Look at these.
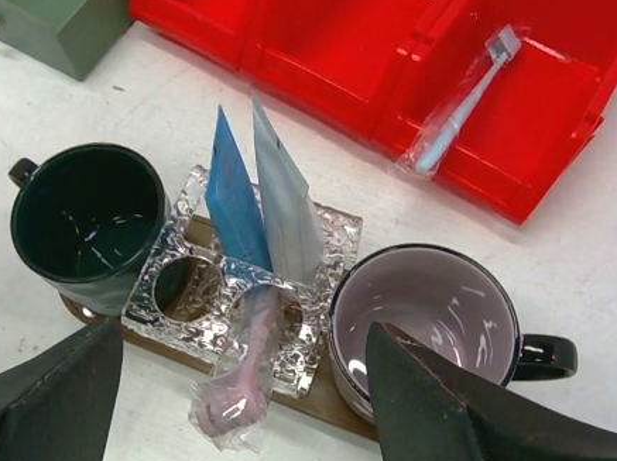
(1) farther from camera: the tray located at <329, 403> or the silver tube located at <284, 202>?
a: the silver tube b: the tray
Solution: b
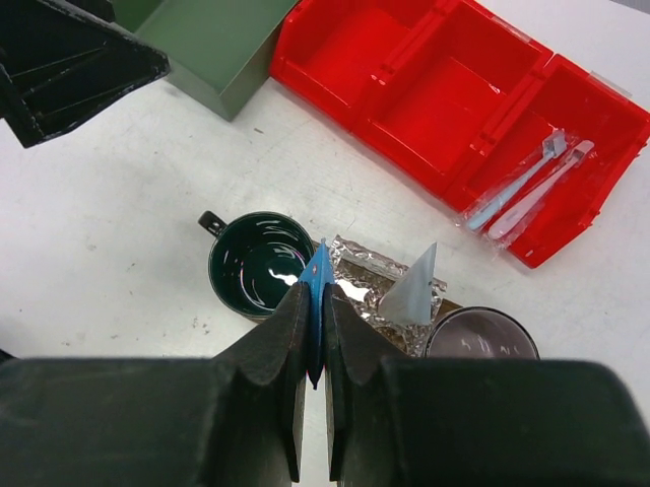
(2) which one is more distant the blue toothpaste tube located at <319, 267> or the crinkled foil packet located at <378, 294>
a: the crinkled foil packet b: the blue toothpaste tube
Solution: a
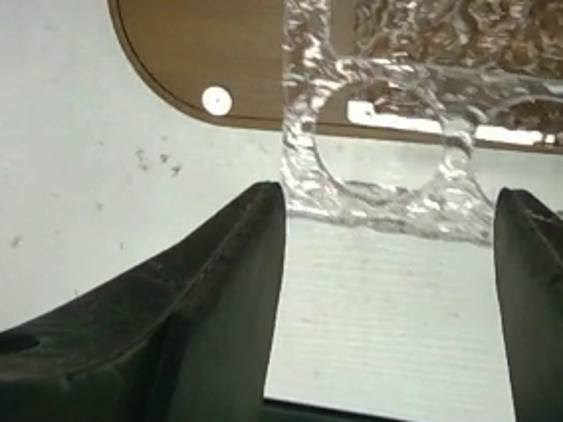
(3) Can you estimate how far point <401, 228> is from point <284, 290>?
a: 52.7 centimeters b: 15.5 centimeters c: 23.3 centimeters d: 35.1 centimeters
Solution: b
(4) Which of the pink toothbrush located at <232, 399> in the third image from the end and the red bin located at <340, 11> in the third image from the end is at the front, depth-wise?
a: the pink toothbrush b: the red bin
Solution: a
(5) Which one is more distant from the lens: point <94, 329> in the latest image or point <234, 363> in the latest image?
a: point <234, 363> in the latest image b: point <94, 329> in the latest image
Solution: a
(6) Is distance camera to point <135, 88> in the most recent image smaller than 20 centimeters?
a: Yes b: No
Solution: b
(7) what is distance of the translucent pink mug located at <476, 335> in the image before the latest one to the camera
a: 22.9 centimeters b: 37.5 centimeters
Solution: b
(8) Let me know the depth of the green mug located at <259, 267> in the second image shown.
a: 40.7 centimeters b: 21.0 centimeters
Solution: a
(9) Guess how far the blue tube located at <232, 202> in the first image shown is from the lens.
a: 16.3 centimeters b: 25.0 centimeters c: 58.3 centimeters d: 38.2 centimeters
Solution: b
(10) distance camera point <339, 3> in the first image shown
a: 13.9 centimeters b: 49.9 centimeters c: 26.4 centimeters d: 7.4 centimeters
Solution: b
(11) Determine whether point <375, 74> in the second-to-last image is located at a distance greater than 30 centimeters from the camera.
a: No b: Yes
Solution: b
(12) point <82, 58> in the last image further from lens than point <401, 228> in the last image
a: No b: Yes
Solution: b
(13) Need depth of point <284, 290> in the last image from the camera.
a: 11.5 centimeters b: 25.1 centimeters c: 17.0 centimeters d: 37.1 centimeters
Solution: d
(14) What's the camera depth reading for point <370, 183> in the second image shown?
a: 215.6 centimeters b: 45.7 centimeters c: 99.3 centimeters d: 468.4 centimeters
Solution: b
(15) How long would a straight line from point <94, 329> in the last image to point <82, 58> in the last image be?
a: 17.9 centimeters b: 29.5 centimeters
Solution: b
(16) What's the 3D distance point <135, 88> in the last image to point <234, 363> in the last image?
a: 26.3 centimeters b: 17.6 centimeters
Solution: a
